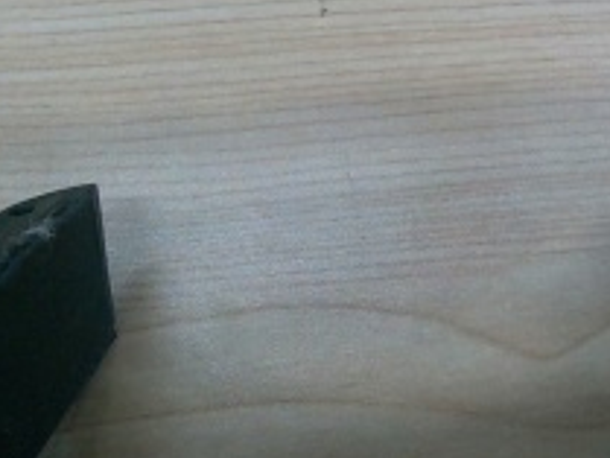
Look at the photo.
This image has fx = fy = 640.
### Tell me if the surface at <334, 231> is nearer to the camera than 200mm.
yep

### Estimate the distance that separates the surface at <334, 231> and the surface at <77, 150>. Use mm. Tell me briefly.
Roughly 49mm.

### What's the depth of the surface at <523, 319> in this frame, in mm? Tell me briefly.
Close to 102mm.

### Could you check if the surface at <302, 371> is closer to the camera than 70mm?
nope

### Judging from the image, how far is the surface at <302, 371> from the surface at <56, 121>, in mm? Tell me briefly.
The distance is about 65mm.

